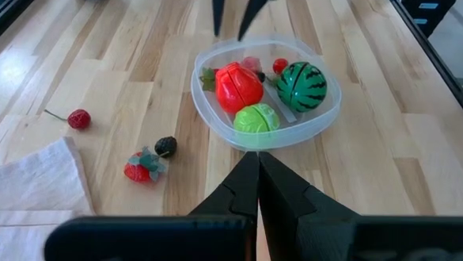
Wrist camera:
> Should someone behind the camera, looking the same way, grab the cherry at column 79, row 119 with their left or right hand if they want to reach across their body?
Right.
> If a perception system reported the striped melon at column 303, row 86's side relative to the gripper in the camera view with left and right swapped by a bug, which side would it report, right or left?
Left.
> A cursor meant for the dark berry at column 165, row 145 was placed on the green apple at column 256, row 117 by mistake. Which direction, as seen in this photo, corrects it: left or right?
Left.
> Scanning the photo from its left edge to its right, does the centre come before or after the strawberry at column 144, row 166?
After.
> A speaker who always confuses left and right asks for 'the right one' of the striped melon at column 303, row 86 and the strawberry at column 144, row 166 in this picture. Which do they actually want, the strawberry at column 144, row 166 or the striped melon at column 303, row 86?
The strawberry.
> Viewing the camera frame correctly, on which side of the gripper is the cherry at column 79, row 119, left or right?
Left.
